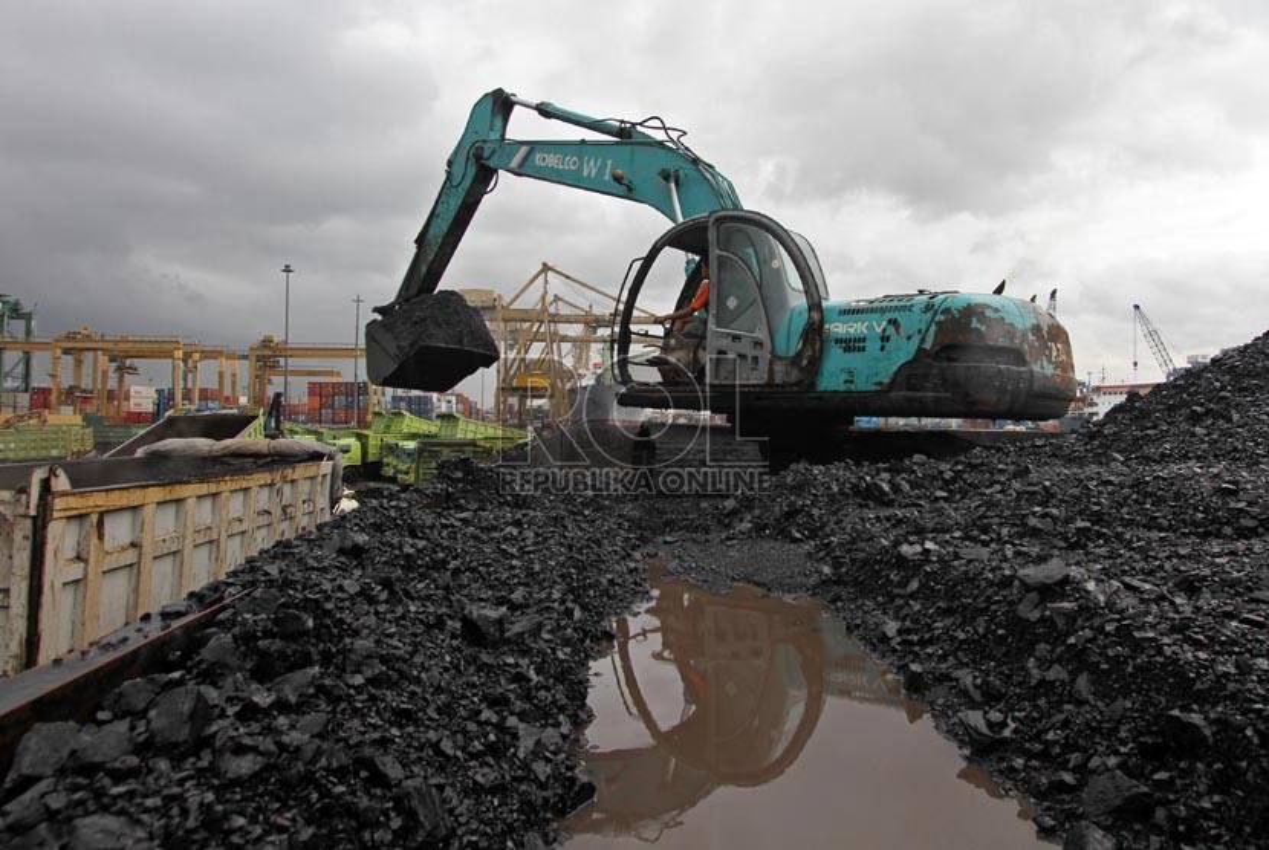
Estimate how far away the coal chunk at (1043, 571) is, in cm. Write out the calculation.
Opposite edges: (1021, 581), (1069, 566)
Actual size ≈ 28.4 cm
Apparent size = √((1069 − 1021)² + (581 − 566)²) = 50 px
Focal length ≈ 700 px
Depth = focal length × actual size / apparent size = 700 × 28.4 / 50 = 397.6 cm
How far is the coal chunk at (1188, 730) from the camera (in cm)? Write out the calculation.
Opposite edges: (1165, 730), (1210, 730)
Actual size ≈ 16.9 cm
Apparent size = 1210 − 1165 = 45 px
Depth = focal length × actual size / apparent size = 700 × 16.9 / 45 = 262.9 cm
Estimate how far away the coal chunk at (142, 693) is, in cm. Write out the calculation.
Opposite edges: (117, 692), (159, 691)
Actual size ≈ 13.9 cm
Apparent size = √((159 − 117)² + (692 − 691)²) = 42 px
Depth = focal length × actual size / apparent size = 700 × 13.9 / 42 = 231.7 cm
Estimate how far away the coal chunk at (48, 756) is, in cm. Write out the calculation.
Opposite edges: (7, 784), (80, 726)
Actual size ≈ 27.0 cm
Apparent size = √((80 − 7)² + (784 − 726)²) = 93 px
Depth = focal length × actual size / apparent size = 700 × 27.0 / 93 = 203.2 cm
